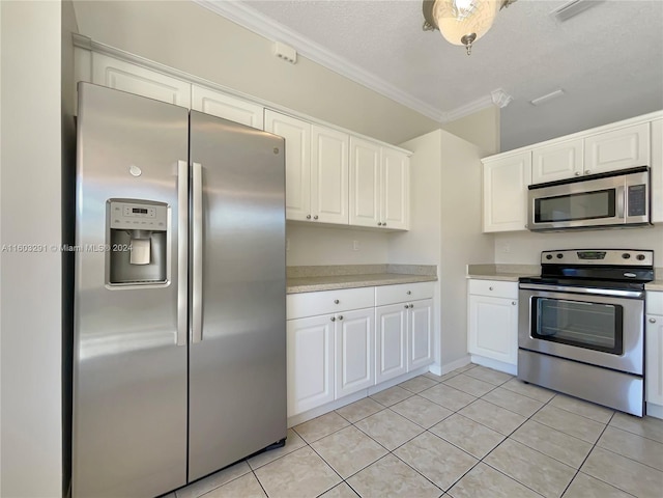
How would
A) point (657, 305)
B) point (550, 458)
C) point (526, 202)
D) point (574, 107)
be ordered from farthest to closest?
point (574, 107) → point (526, 202) → point (657, 305) → point (550, 458)

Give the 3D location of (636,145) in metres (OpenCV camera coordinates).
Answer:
(2.41, -0.81, 2.22)

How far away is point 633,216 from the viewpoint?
2178 mm

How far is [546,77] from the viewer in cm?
288

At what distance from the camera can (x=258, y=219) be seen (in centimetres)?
154

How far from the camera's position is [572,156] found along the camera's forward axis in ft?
8.34

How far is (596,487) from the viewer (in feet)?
4.52

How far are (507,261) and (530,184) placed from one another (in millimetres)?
930

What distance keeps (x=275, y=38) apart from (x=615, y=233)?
3.51 meters

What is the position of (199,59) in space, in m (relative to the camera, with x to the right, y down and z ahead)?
(-0.95, -1.37, 2.03)

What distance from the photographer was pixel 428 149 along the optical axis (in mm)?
2752

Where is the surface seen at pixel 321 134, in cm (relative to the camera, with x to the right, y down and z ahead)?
(-8, -91, 223)

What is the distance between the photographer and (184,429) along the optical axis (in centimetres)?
131

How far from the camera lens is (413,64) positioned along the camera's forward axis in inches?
108

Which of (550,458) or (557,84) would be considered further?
(557,84)

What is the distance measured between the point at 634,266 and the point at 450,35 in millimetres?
2522

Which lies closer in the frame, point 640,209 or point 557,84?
point 640,209

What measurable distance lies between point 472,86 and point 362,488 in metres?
3.67

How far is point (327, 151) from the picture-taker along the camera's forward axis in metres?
2.27

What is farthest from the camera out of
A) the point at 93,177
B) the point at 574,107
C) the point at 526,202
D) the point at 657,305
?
the point at 574,107

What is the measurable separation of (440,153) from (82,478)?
3.13 metres

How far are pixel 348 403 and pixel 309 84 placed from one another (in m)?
2.76

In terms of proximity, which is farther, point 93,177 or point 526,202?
point 526,202
